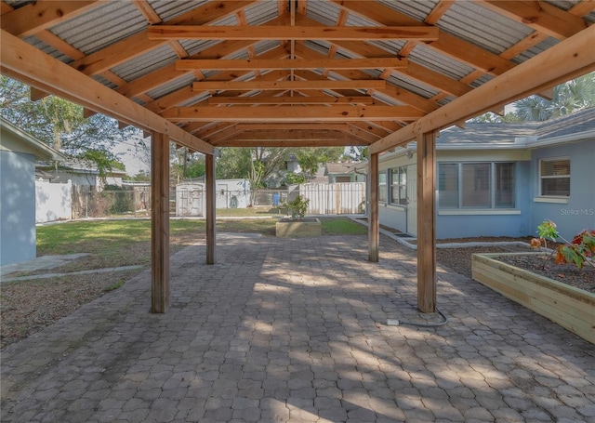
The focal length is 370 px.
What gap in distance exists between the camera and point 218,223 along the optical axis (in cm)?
1698

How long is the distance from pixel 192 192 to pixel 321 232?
10416mm

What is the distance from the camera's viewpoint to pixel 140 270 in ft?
25.3

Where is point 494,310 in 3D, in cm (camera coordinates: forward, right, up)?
(494, 261, -132)

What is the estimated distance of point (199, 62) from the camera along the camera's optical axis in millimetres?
4043

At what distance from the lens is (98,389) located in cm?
306

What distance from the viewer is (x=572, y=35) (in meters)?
2.44

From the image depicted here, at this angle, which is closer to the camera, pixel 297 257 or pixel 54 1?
pixel 54 1

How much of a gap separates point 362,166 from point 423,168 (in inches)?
524

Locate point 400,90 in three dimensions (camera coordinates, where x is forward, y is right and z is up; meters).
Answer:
(4.89, 1.35, 1.59)

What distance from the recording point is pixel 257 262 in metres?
8.37

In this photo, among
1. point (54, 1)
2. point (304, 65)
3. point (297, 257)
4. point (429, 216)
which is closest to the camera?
point (54, 1)

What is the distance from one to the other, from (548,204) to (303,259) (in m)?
6.77

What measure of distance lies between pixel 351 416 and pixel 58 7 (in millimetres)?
3432

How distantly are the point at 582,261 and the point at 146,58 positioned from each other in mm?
5866

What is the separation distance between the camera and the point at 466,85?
4.03 m

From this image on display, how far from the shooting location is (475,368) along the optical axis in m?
3.38

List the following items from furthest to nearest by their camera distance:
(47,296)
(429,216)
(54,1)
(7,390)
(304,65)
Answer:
(47,296)
(429,216)
(304,65)
(7,390)
(54,1)

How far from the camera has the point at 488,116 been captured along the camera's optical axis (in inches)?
1534

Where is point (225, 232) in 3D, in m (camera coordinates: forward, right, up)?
(13.79, -2.67, -0.79)

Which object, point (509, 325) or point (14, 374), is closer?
point (14, 374)

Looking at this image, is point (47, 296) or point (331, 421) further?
point (47, 296)

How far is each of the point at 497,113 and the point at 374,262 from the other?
15.8ft
